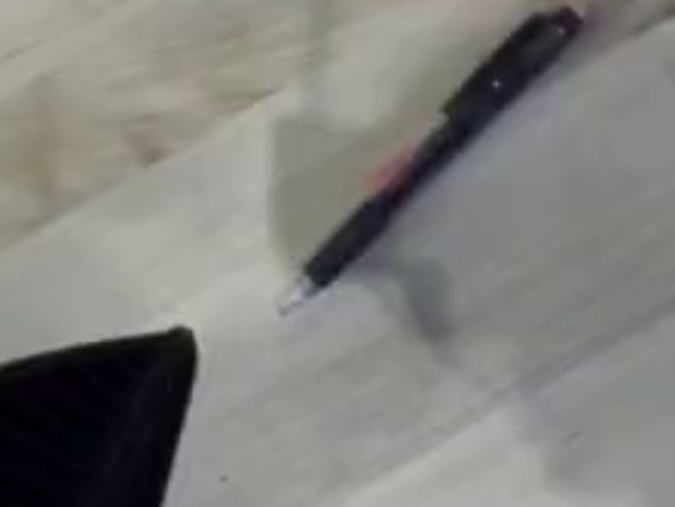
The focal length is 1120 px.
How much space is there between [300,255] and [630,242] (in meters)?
0.116

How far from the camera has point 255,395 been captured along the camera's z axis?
0.405 m

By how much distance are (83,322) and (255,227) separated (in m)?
0.071

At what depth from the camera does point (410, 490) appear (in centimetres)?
40.3

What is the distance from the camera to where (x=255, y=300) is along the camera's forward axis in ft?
1.315

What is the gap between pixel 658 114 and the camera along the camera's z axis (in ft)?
1.242

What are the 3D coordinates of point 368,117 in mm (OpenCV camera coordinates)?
(11, -47, 389)

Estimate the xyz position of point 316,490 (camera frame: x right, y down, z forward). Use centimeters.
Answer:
(-0.7, 8.6, 40.7)

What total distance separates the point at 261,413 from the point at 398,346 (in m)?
0.055

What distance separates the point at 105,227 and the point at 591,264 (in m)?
0.172

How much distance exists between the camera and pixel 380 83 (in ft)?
1.272

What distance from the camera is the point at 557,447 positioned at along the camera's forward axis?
396mm

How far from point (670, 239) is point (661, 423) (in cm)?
6.6

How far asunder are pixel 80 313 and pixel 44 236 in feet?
0.098

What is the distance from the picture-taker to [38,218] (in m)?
0.405

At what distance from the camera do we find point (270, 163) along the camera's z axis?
395 millimetres

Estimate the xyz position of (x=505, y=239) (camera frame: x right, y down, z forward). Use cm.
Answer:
(5.9, -0.5, 38.9)

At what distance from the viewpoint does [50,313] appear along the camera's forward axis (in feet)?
1.341
